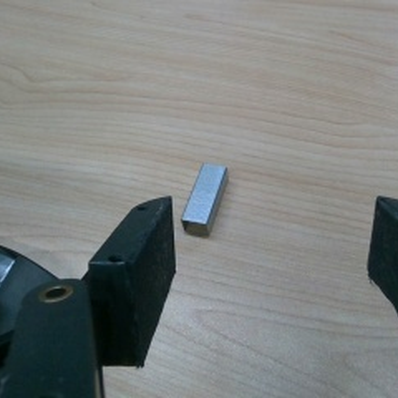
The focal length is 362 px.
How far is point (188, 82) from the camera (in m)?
0.239
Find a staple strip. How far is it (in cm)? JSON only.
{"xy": [206, 198], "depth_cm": 17.0}
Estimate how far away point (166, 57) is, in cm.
25.8
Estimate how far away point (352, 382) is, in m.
0.130
